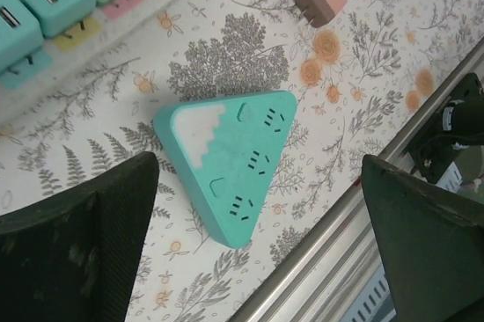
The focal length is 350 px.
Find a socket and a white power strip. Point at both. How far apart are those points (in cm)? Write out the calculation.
Socket: pixel (224, 142), depth ~ 28.3 cm
White power strip: pixel (7, 94), depth ~ 22.3 cm
Difference across the image ~ 14.2 cm
Depth difference = 28.3 - 22.3 = 6.0 cm
Straight-line distance = sqrt(difference across the image**2 + depth difference**2) = sqrt(14.2**2 + 6.0**2) = 15.4 cm
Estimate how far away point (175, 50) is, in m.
0.312
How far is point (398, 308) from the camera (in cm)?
10.8
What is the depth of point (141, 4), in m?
0.270
